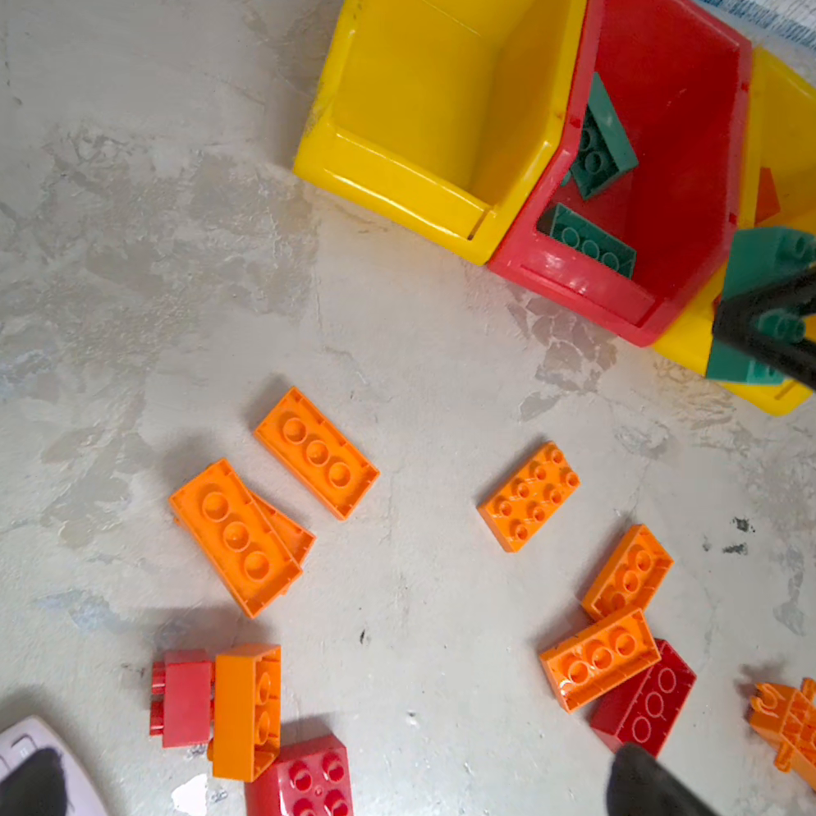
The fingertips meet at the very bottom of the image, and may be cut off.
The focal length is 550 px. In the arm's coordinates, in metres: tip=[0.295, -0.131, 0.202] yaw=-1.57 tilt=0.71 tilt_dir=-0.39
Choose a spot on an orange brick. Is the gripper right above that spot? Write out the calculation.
Orange brick: pixel (303, 439)
Spot straight below the gripper: (208, 639)
Offset right in the picture ~ 0.043 m
Offset up in the picture ~ 0.093 m
Picture right, in the arm's axes = (cos(yaw), sin(yaw)) = (cos(-1.57), sin(-1.57)) = (0.001, -1.000)
Picture up, in the arm's axes = (-sin(yaw), cos(yaw)) = (1.000, 0.001)
Move = offset right * picture right + offset up * picture up = 0.043 * (0.001, -1.000) + 0.093 * (1.000, 0.001) = (0.093, -0.043) m
Goal = tip + move = (0.295, -0.131) + (0.093, -0.043) = (0.388, -0.174) m
Distance to move = sqrt(0.093**2 + (-0.043)**2) = 0.102 m
Lined up (within 0.02 m)? 0.102 >= 0.02, so no
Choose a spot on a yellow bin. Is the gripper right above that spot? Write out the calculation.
Yellow bin: pixel (434, 125)
Spot straight below the gripper: (208, 639)
Offset right in the picture ~ 0.129 m
Offset up in the picture ~ 0.290 m
Picture right, in the arm's axes = (cos(yaw), sin(yaw)) = (cos(-1.57), sin(-1.57)) = (0.001, -1.000)
Picture up, in the arm's axes = (-sin(yaw), cos(yaw)) = (1.000, 0.001)
Move = offset right * picture right + offset up * picture up = 0.129 * (0.001, -1.000) + 0.290 * (1.000, 0.001) = (0.290, -0.129) m
Goal = tip + move = (0.295, -0.131) + (0.290, -0.129) = (0.585, -0.260) m
Distance to move = sqrt(0.290**2 + (-0.129)**2) = 0.317 m
Lined up (within 0.02 m)? 0.317 >= 0.02, so no
